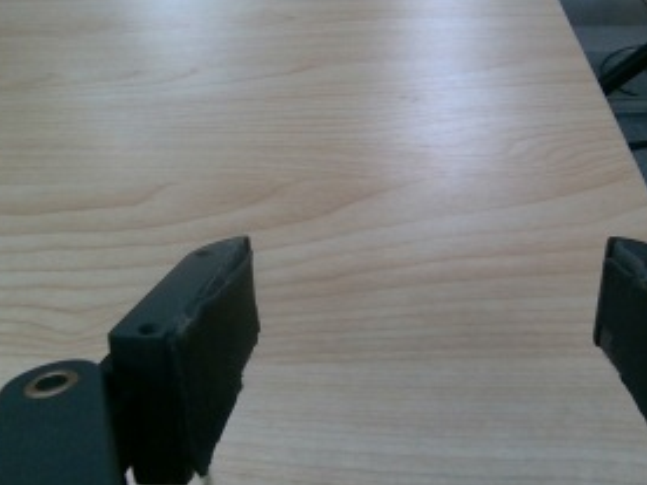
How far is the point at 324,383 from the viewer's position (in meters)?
0.155

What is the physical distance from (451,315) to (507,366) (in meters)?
0.025

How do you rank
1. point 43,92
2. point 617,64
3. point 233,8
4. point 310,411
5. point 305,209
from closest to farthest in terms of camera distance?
point 310,411 < point 305,209 < point 43,92 < point 233,8 < point 617,64

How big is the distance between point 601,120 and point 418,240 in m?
0.114

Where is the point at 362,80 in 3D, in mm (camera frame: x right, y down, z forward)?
(21, -86, 269)

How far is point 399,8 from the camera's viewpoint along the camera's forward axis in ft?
1.062

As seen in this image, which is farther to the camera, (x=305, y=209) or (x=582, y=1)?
(x=582, y=1)

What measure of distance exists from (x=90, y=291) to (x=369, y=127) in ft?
0.444

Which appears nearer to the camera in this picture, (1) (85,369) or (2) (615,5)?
(1) (85,369)

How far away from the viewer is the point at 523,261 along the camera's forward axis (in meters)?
0.175

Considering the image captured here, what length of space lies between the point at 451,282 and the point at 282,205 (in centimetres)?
7.7

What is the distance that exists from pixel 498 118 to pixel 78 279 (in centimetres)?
18.9

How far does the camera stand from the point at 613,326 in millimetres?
85

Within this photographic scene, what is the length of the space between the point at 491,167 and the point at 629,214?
58 mm

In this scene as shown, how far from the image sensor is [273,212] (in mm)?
209

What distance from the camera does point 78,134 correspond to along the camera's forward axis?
0.866ft

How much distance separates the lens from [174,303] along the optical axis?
0.256 ft

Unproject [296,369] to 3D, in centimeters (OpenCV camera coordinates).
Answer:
(-0.8, 3.9, 16.0)

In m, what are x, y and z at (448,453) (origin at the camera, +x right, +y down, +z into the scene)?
(0.034, 0.057, 0.135)

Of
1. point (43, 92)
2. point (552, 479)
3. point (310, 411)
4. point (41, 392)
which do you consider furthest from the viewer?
point (43, 92)

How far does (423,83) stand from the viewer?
0.261m

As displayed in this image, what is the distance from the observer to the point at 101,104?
11.13 inches

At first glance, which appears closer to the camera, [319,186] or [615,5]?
[319,186]
